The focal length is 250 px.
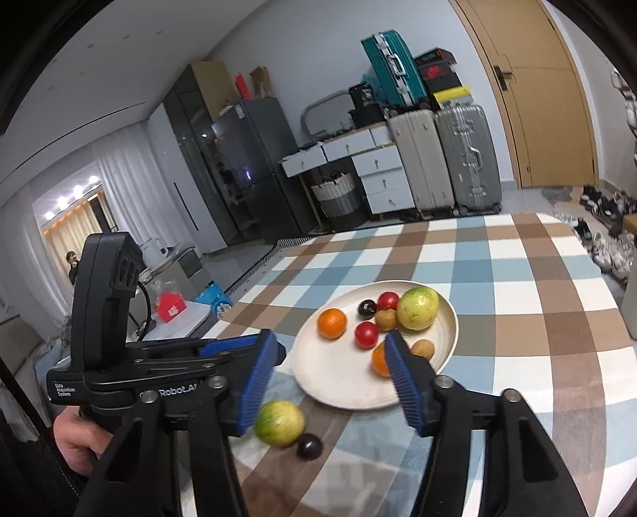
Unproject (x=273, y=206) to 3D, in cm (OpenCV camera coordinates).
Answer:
(-53.9, -65.8, 224.8)

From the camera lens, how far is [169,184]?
2.88 meters

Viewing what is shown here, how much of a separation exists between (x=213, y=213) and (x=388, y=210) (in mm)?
2243

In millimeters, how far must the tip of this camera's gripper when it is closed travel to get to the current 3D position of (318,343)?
198

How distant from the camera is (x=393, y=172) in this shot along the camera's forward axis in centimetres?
160.0

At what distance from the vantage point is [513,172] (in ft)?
4.89

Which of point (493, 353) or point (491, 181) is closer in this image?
point (493, 353)

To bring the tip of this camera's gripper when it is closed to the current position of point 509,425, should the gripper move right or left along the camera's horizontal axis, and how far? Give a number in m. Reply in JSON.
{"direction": "right", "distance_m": 0.054}

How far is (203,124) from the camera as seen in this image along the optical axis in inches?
82.41

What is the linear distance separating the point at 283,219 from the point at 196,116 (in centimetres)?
170.9

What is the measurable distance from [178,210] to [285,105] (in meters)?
2.23

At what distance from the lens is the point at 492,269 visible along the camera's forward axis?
1.040ft

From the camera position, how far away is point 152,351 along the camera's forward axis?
0.13 m

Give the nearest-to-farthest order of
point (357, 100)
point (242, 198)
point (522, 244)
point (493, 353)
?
point (493, 353), point (522, 244), point (357, 100), point (242, 198)

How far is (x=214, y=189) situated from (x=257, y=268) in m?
1.34

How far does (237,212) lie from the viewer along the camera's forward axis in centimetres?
268.3

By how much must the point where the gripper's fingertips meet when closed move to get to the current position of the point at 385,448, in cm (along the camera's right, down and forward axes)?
(4.8, 11.8, 4.5)

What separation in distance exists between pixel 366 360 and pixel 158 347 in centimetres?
22.0

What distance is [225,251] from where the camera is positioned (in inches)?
123.22

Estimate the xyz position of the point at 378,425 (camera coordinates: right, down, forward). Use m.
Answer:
(0.046, 0.143, 0.197)

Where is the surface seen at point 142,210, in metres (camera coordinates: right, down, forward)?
(-2.659, -0.928, 2.629)

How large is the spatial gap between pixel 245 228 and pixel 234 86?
1.79 metres

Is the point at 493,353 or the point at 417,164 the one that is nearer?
the point at 493,353

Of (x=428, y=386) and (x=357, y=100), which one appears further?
(x=357, y=100)

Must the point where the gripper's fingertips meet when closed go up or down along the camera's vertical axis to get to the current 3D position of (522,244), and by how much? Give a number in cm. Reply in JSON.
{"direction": "up", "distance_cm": 9.0}

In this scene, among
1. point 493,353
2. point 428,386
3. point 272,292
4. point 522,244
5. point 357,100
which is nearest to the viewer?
point 428,386

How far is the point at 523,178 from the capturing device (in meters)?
1.47
